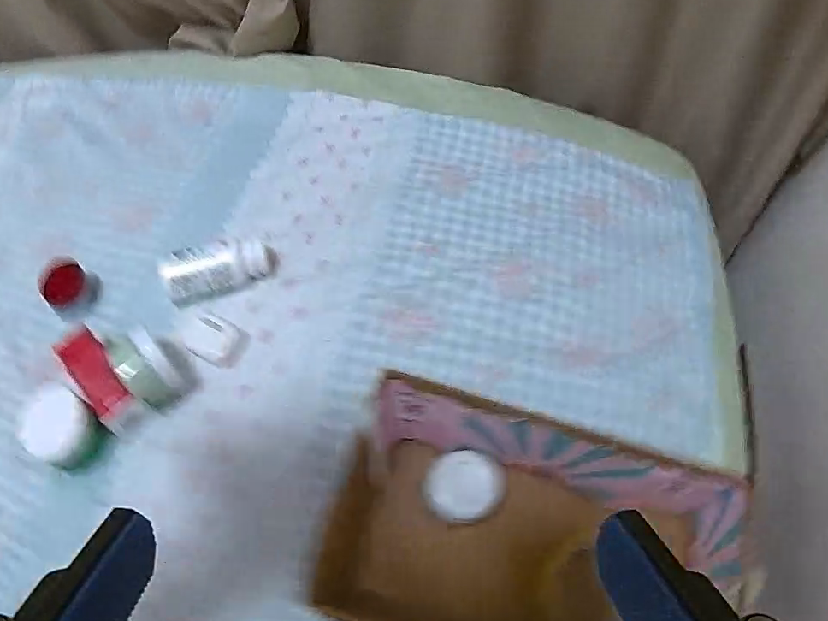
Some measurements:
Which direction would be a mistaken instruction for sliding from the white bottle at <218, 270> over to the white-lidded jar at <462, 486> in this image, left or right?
Left
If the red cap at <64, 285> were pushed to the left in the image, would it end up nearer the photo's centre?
No
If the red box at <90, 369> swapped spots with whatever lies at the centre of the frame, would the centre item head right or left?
Left
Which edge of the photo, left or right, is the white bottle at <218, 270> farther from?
Right
